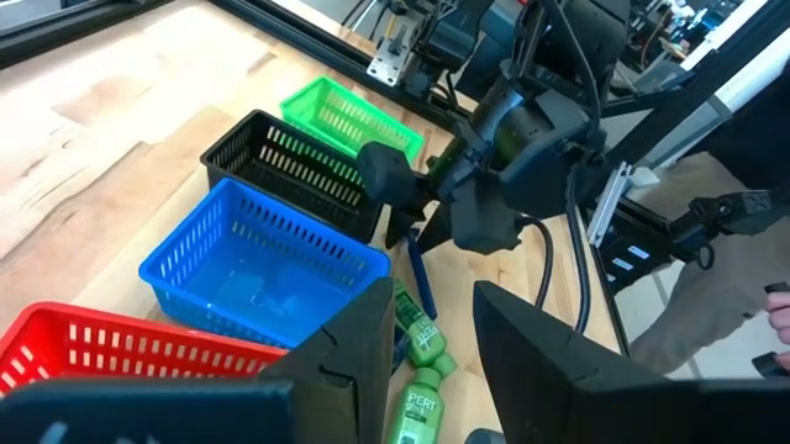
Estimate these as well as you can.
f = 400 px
Operator: Which direction, left or right, aligns the end effector with the red basket seen at (72, 341)?
Robot: Left.
Operator: Which way must you shift to be aligned with the blue basket seen at (253, 273): left or right?
Robot: Left.
Operator: Is the blue basket seen at (253, 273) beyond where the jaws end up after a 18 inches advance along their pointing direction?
Robot: No.
Operator: would 8.1 inches of forward travel leave the gripper short of the red basket seen at (72, 341)
Robot: No.
